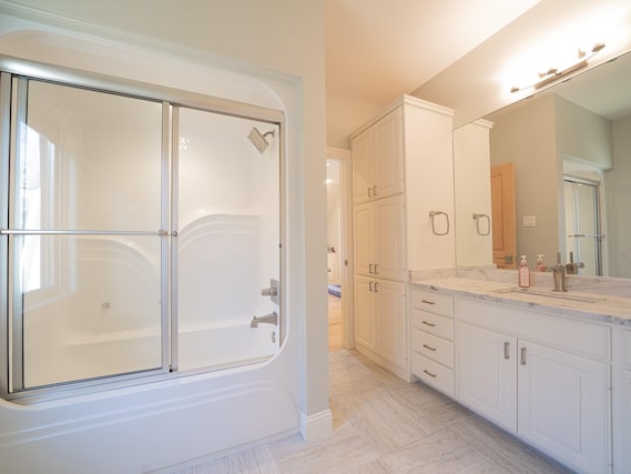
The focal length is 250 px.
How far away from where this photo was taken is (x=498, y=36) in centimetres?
208

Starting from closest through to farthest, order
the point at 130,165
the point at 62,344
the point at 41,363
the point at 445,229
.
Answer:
the point at 41,363 → the point at 62,344 → the point at 130,165 → the point at 445,229

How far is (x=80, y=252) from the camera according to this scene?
1.70 metres

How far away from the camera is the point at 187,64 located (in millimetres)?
1321

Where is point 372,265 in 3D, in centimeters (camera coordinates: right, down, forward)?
(55, 29, 249)

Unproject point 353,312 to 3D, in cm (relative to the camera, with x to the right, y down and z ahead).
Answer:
(41, 86, 282)

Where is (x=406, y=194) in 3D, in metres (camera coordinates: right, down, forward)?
(0.76, -0.36, 2.11)

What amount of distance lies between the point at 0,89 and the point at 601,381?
2.94m

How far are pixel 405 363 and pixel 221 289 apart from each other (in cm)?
178

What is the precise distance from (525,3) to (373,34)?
1.06 meters

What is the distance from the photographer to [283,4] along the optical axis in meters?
1.44

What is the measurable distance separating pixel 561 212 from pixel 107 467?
9.76ft

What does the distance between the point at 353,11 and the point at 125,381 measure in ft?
9.05

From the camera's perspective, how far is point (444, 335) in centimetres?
182

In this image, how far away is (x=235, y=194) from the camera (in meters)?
2.35

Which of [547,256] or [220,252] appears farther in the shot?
[220,252]

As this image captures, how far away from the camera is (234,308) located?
2342 mm

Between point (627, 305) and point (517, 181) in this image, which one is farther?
point (517, 181)

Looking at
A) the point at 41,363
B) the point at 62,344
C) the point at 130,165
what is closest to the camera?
the point at 41,363

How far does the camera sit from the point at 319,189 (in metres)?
1.53

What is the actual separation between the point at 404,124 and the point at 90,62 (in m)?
2.16

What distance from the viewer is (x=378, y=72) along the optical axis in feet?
8.13

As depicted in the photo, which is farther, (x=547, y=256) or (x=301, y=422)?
(x=547, y=256)
